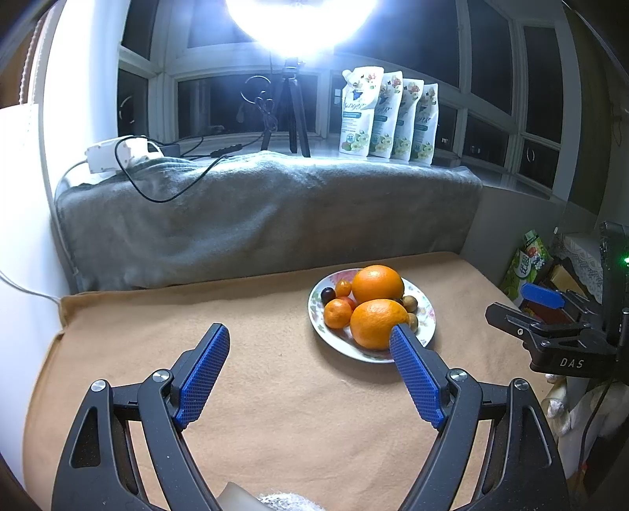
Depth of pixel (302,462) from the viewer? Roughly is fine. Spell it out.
one hundred sixty-eight millimetres
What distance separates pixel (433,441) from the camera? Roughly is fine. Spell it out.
one hundred seventy-five millimetres
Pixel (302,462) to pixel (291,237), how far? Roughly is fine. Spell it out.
two hundred ninety millimetres
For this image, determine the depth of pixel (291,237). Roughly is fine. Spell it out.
three hundred fifty-three millimetres
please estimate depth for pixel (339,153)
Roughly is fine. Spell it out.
five hundred forty millimetres
